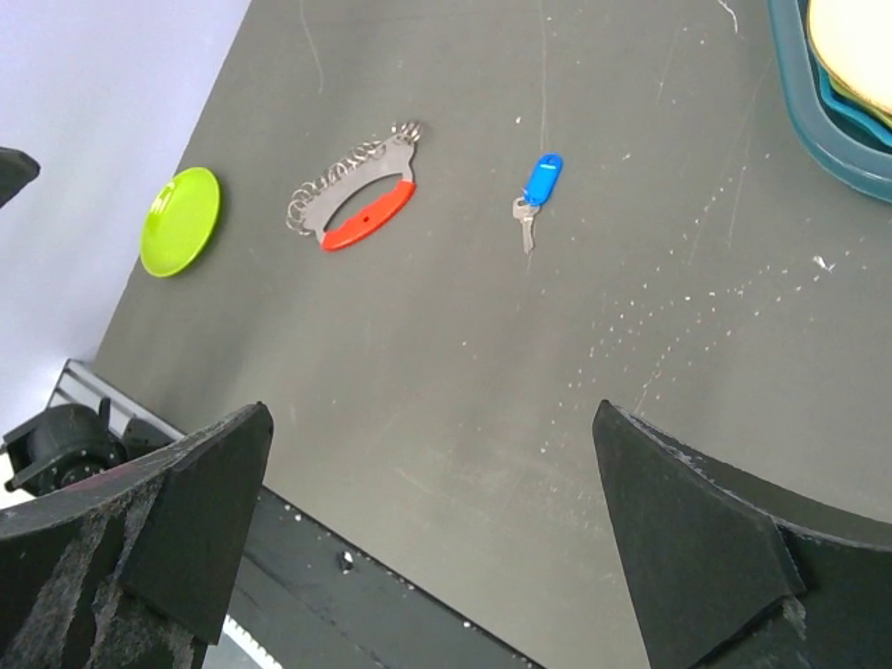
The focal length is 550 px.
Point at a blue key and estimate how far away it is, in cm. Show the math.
Position in the image: (537, 191)
Edges: (530, 204), (555, 154)
Size in the image = sqrt((555 - 530)^2 + (204 - 154)^2) = 56 px
Physical size: about 4.9 cm
Distance = focal length * physical size / size in the image = 550 * 4.9 / 56 = 48.1 cm
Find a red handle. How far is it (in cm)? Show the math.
Position in the image: (385, 208)
Edges: (325, 249), (414, 187)
Size in the image = sqrt((414 - 325)^2 + (249 - 187)^2) = 108 px
Physical size: about 11.3 cm
Distance = focal length * physical size / size in the image = 550 * 11.3 / 108 = 57.5 cm
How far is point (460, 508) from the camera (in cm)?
42.2
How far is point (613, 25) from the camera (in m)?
0.470
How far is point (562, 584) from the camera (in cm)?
37.1
